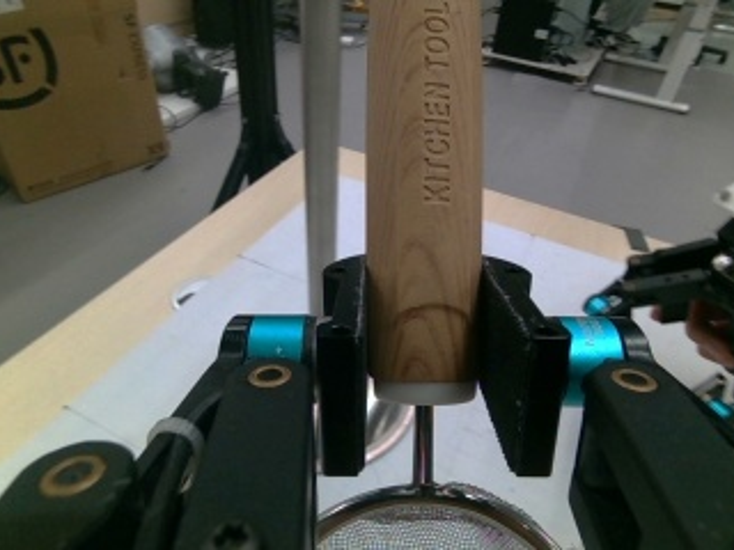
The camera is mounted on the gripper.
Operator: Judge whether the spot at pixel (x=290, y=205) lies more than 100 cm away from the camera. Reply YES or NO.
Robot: NO
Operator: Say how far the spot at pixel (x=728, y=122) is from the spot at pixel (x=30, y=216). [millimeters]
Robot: 3264 mm
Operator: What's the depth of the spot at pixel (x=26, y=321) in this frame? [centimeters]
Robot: 122.3 cm
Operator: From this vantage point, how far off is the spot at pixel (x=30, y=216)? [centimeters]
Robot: 156.0 cm
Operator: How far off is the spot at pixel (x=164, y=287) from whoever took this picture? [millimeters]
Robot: 478 mm
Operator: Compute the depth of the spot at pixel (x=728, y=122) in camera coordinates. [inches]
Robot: 104.3 in
